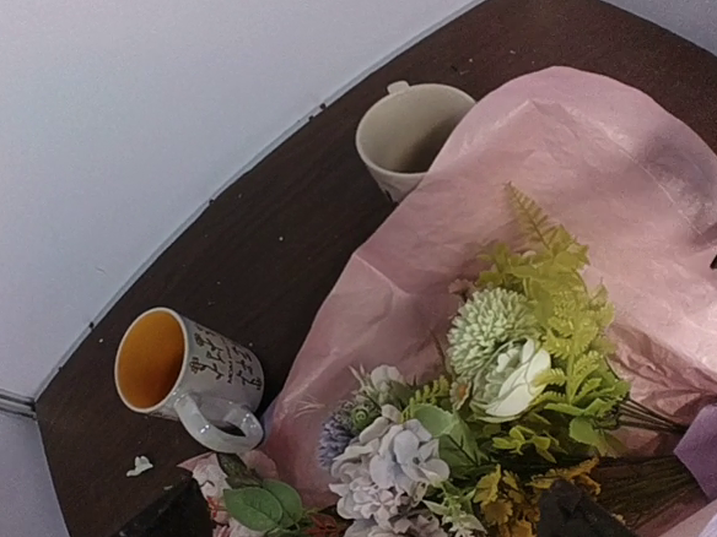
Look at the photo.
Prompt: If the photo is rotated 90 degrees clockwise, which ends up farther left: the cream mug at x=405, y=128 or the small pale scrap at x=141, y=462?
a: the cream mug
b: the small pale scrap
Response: b

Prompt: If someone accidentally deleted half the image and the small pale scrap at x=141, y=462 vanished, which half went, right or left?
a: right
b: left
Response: b

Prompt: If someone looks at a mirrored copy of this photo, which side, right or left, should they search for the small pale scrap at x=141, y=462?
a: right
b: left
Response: a

